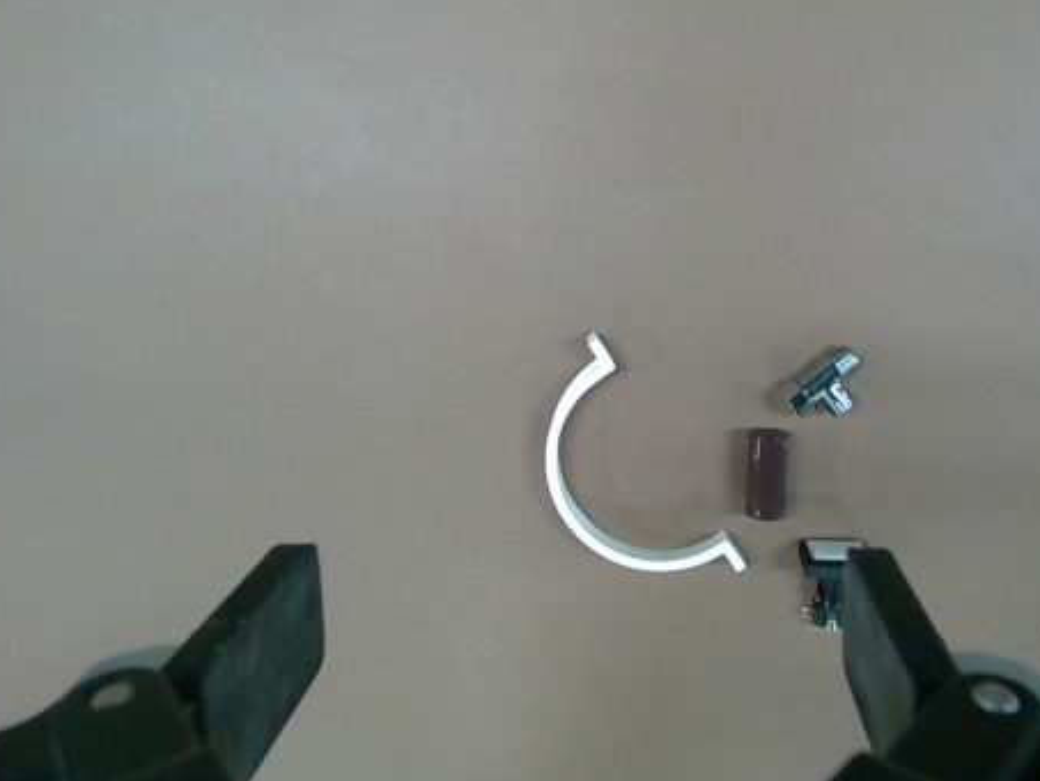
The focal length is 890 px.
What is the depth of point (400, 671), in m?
0.659
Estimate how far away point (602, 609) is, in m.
0.659
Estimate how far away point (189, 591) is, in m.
0.654
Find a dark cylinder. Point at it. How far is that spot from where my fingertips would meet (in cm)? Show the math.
Where the fingertips would meet: pixel (582, 599), depth: about 16.4 cm
Dark cylinder: pixel (765, 442), depth: about 63.2 cm
Forward = object depth - fingertip depth = 63.2 - 16.4 = 46.8 cm
Right of the fingertips: about 10.0 cm
Down from the fingertips: about 6.5 cm
Distance = sqrt(forward^2 + right^2 + down^2) = sqrt(46.8^2 + 10.0^2 + 6.5^2) = 48.3 cm
